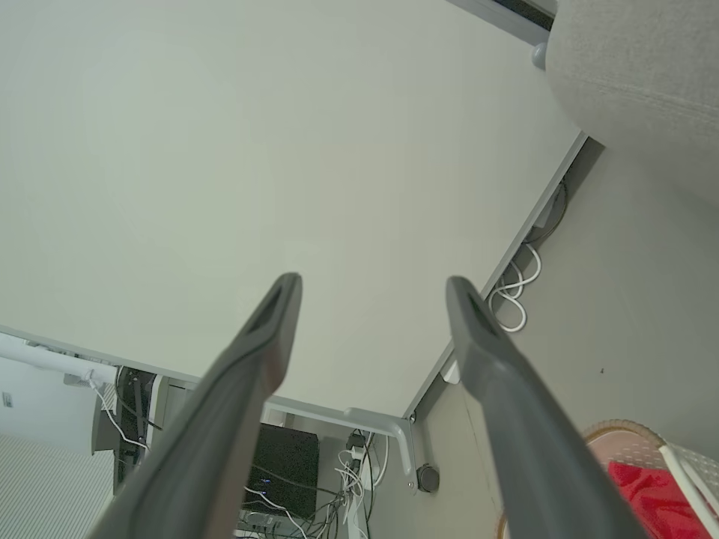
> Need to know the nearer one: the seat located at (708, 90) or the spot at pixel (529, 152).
That would be the seat located at (708, 90).
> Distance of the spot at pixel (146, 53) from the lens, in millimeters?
It's 591 millimeters away.
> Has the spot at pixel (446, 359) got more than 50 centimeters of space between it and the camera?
yes
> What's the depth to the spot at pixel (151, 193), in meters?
Estimated at 0.708 meters.
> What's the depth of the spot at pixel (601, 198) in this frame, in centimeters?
The spot at pixel (601, 198) sits about 66.9 centimeters away.
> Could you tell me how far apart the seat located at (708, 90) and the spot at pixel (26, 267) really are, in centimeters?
Roughly 108.4 centimeters.
